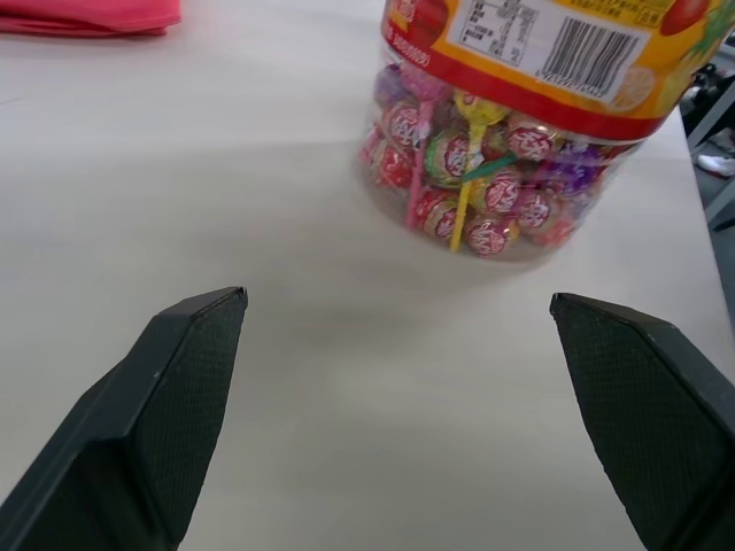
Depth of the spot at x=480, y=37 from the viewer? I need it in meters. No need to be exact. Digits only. 0.16
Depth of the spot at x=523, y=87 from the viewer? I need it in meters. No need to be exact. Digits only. 0.16
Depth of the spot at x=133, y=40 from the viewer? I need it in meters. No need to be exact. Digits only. 0.30
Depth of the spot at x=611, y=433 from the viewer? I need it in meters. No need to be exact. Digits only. 0.08
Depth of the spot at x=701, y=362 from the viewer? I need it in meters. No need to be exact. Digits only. 0.07
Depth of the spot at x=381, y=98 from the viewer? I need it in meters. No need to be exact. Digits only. 0.21
